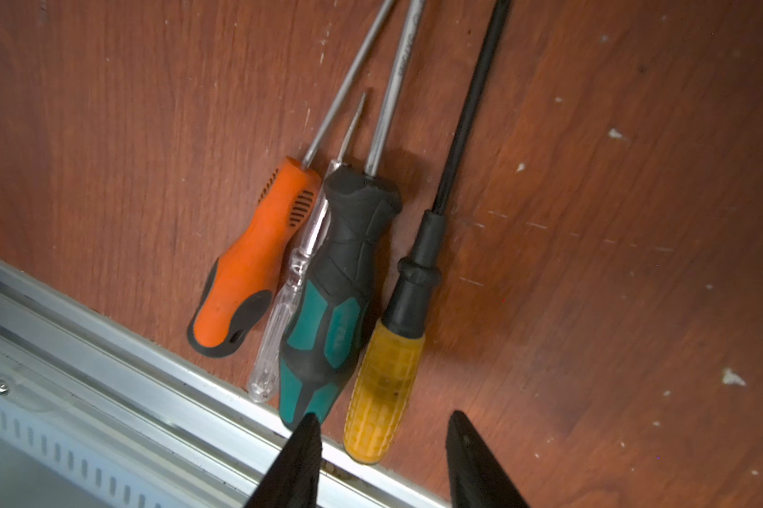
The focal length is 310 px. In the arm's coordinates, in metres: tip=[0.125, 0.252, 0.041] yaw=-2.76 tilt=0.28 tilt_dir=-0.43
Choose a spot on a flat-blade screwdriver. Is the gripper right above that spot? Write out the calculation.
Flat-blade screwdriver: pixel (243, 278)
Where the gripper would land: (401, 391)
Error right in the image ≈ -0.061 m
Error up in the image ≈ 0.035 m
Image right, in the arm's axes = (cos(yaw), sin(yaw)) = (cos(-2.76), sin(-2.76)) = (-0.928, -0.372)
Image up, in the arm's axes = (-sin(yaw), cos(yaw)) = (0.372, -0.928)
Move = error right × image right + error up × image up = -0.061 × (-0.928, -0.372) + 0.035 × (0.372, -0.928) = (0.070, -0.010) m
New position = tip + move = (0.125, 0.252) + (0.070, -0.010) = (0.195, 0.242) m
Length of the move = √(0.070² + (-0.010)²) = 0.071 m
Lined up (within 0.02 m)? 0.071 ≥ 0.02, so no
